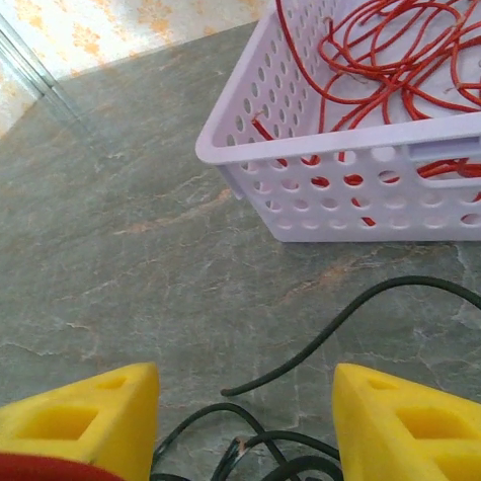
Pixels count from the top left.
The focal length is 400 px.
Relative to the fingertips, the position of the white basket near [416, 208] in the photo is higher.
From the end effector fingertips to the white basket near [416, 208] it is 118 mm.
